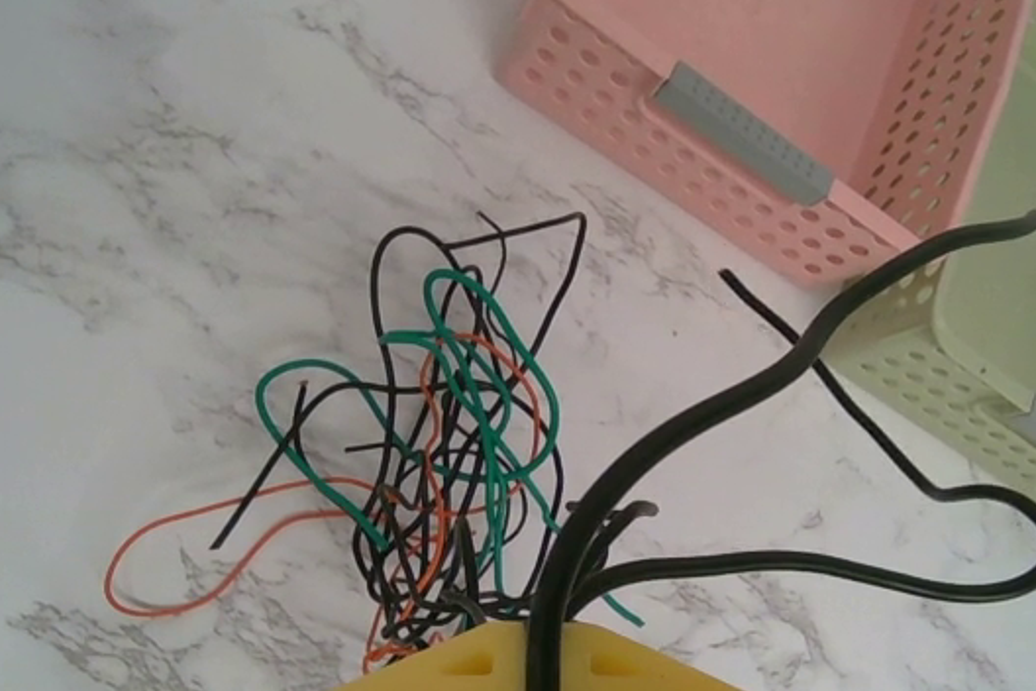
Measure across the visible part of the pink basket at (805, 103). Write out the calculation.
Actual span ~ 19.8 cm
Edge pixels: (558, 122), (995, 122)
Span in the image = 995 - 558 = 437 px
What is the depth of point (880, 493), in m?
0.402
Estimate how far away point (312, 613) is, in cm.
29.4
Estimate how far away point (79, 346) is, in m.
0.278
